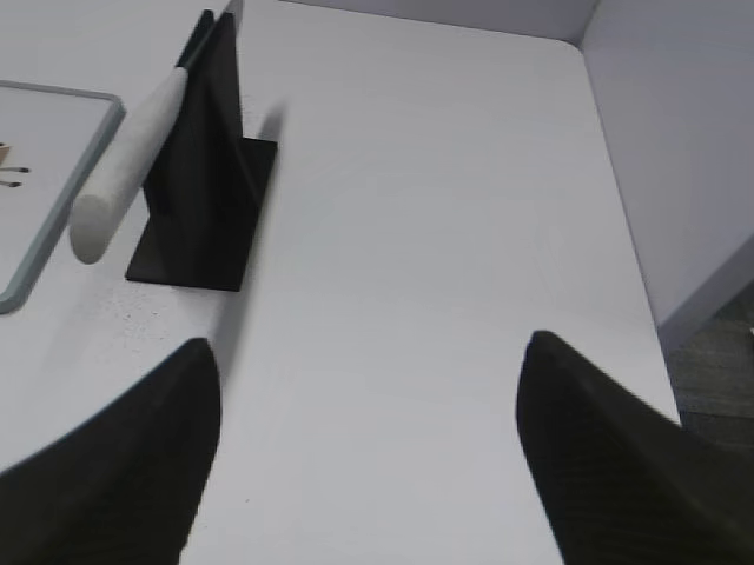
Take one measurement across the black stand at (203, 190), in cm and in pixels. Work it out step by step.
True size ≈ 16.6 cm
Endpoints: (179, 285), (236, 68)
Apparent size = sqrt((236 - 179)^2 + (285 - 68)^2) = 224 px
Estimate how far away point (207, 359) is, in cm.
11.0
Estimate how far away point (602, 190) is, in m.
0.508
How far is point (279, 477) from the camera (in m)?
0.331
